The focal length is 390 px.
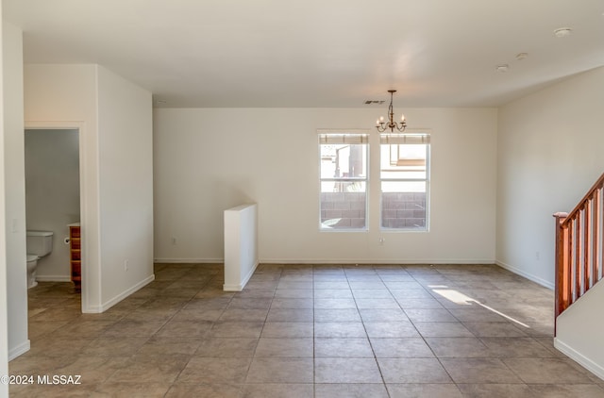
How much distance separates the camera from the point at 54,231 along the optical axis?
5551mm

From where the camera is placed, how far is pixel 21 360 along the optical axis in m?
3.08

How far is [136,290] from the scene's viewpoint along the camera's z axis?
505 cm

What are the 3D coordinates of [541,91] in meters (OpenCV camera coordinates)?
(3.29, -1.48, 5.33)

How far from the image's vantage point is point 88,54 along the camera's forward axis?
12.6ft

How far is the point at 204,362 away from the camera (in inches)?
120

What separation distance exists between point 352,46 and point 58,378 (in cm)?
361

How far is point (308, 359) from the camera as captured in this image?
10.2ft

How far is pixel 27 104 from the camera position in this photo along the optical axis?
408cm

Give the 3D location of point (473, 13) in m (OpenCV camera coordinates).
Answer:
(1.28, -1.39, 2.91)

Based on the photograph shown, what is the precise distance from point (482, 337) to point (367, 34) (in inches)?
114

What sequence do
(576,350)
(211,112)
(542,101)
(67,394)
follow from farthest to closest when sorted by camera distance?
1. (211,112)
2. (542,101)
3. (576,350)
4. (67,394)

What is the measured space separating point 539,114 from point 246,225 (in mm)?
4399

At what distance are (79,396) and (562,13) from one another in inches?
172

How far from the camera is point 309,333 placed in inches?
144

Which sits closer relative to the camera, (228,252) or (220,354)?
(220,354)

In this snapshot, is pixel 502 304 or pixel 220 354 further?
pixel 502 304

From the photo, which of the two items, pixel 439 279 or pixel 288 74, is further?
pixel 439 279

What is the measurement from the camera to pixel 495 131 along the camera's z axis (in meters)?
6.68

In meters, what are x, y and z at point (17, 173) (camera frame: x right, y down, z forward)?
(-2.32, -0.21, 3.16)

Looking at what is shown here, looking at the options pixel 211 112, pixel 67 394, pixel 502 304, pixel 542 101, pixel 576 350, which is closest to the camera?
pixel 67 394

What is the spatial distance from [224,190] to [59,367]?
13.4 ft

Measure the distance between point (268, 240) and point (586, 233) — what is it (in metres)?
4.67
